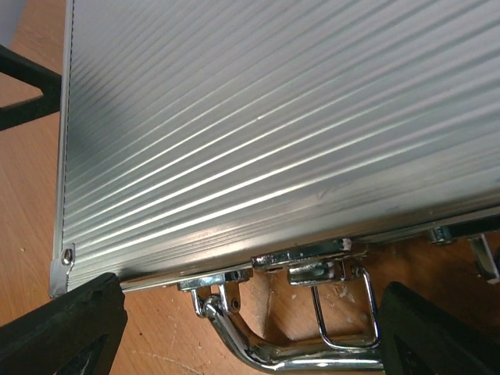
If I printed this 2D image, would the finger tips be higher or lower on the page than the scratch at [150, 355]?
higher
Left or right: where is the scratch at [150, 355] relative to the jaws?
left
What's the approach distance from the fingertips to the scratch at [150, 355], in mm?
37mm
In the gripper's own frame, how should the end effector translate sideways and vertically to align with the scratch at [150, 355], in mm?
58mm to the left, 90mm down
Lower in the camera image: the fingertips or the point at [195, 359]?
the point at [195, 359]
